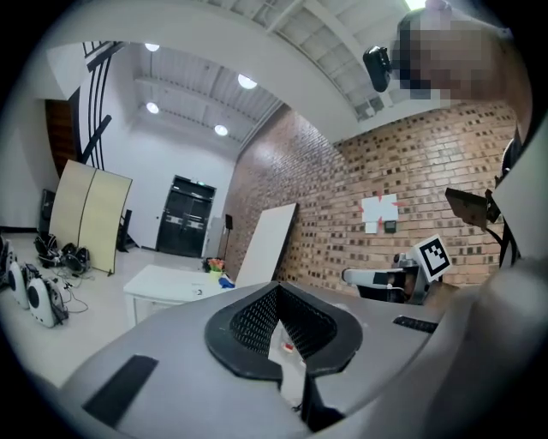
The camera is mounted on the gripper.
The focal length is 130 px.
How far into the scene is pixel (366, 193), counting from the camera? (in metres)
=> 1.04
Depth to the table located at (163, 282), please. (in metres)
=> 0.71
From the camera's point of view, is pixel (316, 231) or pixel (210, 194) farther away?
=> pixel (210, 194)
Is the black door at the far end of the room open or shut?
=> Shut
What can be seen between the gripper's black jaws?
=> Something whitish with a bit of red
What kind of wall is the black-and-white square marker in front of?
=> A brick wall
